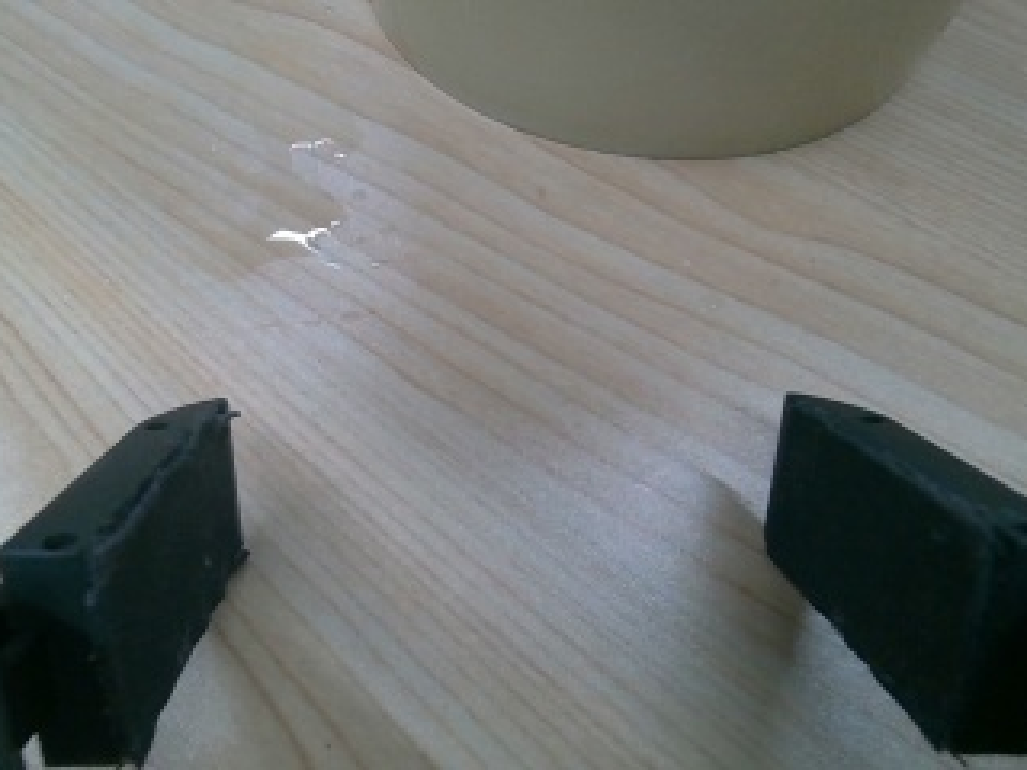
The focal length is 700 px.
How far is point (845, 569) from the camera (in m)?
0.074
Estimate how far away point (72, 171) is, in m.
0.139
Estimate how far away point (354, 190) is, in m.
0.137
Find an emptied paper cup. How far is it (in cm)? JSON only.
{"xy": [659, 78], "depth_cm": 12.5}
